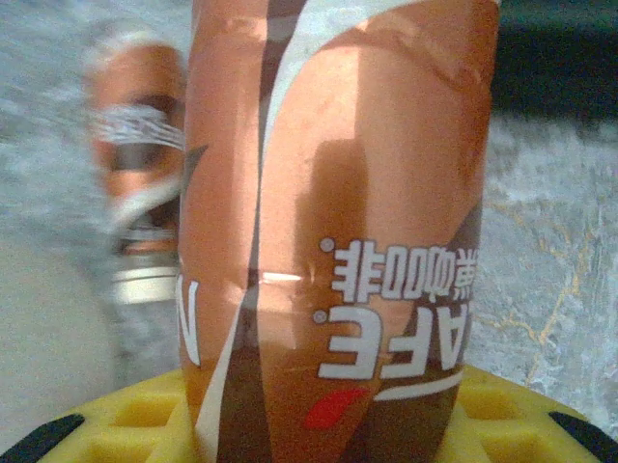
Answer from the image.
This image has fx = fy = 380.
I'm trying to figure out if the spot at (91, 261) or the spot at (341, 217) is closer to the camera. Which?
Answer:
The spot at (341, 217).
Does the spot at (115, 385) appear closer to the camera than the spot at (350, 353) in this picture? Write 1 for yes and 0 for no.
Answer:
0
Check if the spot at (451, 104) is closer to camera than the spot at (97, 281). Write 1 for yes and 0 for no.
Answer:
1
Can you tell if the orange-brown bottle at (338, 222) is closer to the camera than the spot at (522, 57)? Write 1 for yes and 0 for no.
Answer:
1
